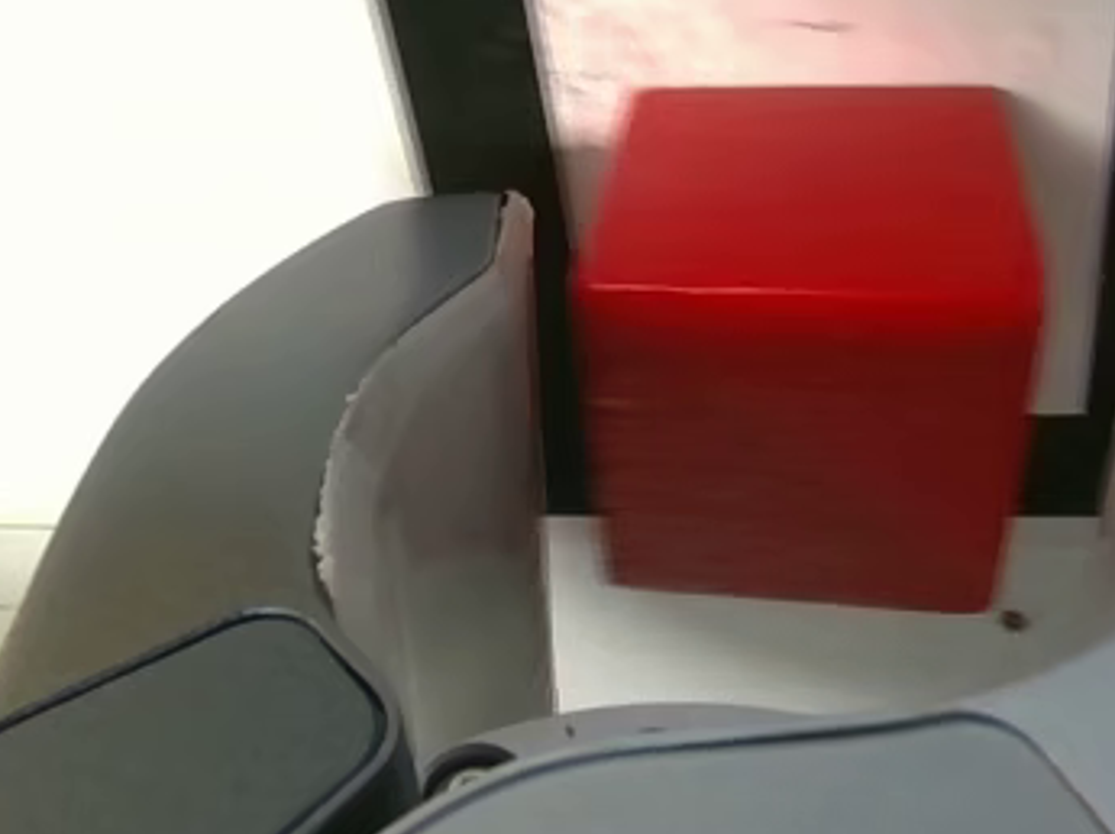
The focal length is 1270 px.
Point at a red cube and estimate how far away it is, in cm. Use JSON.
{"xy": [809, 276], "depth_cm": 10.9}
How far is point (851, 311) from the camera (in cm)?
10.7
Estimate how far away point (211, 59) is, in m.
0.152
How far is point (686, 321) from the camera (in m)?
0.111
